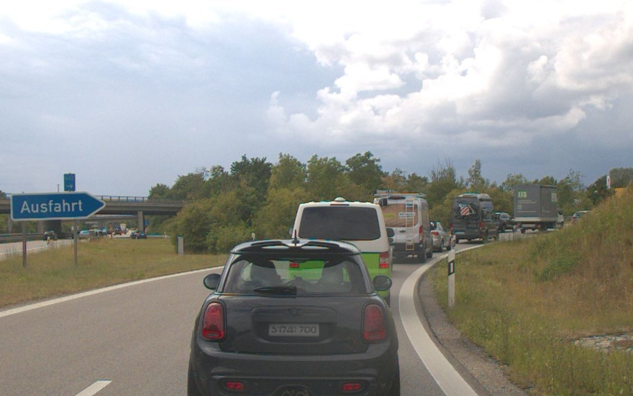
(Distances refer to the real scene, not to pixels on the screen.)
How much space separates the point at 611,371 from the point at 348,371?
12.1 feet

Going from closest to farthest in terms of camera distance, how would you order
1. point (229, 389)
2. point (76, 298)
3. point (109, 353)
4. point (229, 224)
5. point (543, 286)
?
point (229, 389) < point (109, 353) < point (76, 298) < point (543, 286) < point (229, 224)

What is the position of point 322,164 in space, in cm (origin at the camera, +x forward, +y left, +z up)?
(7817, -56, 283)

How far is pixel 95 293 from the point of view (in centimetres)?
1891

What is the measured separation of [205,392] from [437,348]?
5066 mm

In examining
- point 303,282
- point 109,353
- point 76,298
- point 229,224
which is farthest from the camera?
point 229,224

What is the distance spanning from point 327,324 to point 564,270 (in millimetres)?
18474

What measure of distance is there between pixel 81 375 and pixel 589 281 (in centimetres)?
1461

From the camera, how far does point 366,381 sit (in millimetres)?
6670

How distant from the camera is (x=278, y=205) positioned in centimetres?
6369

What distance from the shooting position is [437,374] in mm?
9113

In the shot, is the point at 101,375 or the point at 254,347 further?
the point at 101,375

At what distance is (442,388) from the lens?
27.2 feet

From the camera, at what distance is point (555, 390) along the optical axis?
8.36 m

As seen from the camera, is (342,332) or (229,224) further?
(229,224)

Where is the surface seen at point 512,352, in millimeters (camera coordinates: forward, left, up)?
(10594, -2397, -1810)

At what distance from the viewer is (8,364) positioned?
9.53 m

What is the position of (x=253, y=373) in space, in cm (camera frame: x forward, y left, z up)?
(660, 48, -129)

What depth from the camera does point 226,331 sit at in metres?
6.72

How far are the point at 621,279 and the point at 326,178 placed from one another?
193 ft

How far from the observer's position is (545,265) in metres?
28.4

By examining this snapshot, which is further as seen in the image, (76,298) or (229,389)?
(76,298)

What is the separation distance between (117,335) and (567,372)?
638 centimetres
